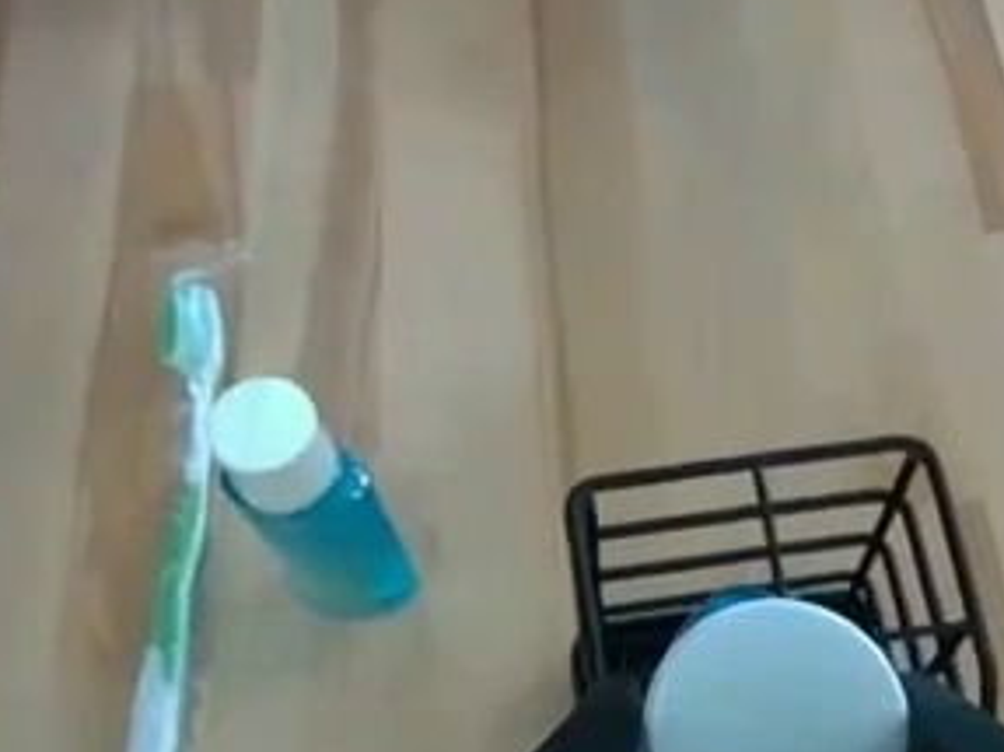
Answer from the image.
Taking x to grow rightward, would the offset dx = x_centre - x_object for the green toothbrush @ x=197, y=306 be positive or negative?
Positive.
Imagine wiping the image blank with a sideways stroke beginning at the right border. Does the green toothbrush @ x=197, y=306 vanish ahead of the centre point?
No.
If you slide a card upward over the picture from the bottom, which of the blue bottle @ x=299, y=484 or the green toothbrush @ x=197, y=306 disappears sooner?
The blue bottle.
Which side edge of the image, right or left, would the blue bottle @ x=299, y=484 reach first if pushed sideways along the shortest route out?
Left.
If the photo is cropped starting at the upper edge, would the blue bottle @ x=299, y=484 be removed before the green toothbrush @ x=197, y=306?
No.
